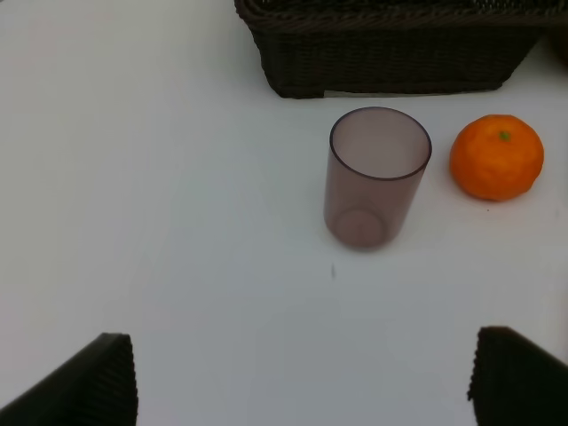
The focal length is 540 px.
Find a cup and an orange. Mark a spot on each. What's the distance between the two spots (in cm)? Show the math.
Cup: at (379, 146), depth ≈ 39.5 cm
Orange: at (498, 153), depth ≈ 43.3 cm
Gap across the image ≈ 10.1 cm
Depth gap = 43.3 − 39.5 = 3.8 cm
Total distance = √(gap across the image² + depth gap²) = √(10.1² + 3.8²) = 10.8 cm
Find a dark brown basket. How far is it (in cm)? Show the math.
Pixel: (356, 46)
Edge pixels: (259, 49), (529, 49)
Apparent size = 529 − 259 = 270 px
Actual size ≈ 23.8 cm
Depth = focal length × actual size ÷ apparent size = 540 × 23.8 ÷ 270 = 47.6 cm
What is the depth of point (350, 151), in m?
0.39
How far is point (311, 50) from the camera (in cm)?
47.4
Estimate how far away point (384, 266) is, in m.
0.42
